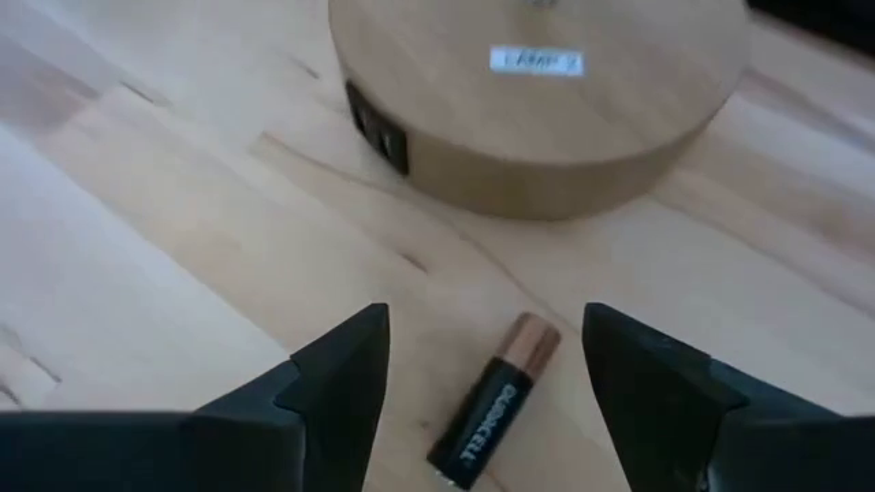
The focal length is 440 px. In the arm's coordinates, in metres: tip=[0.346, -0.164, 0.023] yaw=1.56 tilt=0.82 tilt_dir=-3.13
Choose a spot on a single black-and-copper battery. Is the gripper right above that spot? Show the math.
Single black-and-copper battery: at (495, 401)
Going straight down, the gripper lands at: (480, 347)
Error right in the image ≈ 0.002 m
Error up in the image ≈ -0.016 m
Image right, in the arm's axes = (cos(yaw), sin(yaw)) = (cos(1.56), sin(1.56)) = (0.011, 1.000)
Image up, in the arm's axes = (-sin(yaw), cos(yaw)) = (-1.000, 0.011)
Move = error right × image right + error up × image up = 0.002 × (0.011, 1.000) + (-0.016) × (-1.000, 0.011) = (0.016, 0.002) m
New position = tip + move = (0.346, -0.164) + (0.016, 0.002) = (0.362, -0.162) m
Distance to move = √(0.016² + 0.002²) = 0.016 m
Lined up (within 0.02 m)? 0.016 < 0.02, so yes
